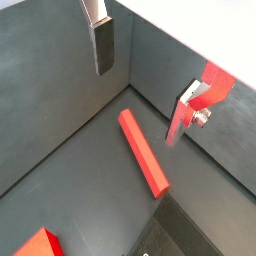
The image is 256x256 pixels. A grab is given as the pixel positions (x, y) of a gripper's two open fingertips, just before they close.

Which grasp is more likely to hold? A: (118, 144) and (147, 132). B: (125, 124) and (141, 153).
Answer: A

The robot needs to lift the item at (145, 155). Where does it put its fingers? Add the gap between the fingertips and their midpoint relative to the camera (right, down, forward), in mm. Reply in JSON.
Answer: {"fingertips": [[129, 159], [150, 145]], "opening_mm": 51, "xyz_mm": [31, 36, 319]}

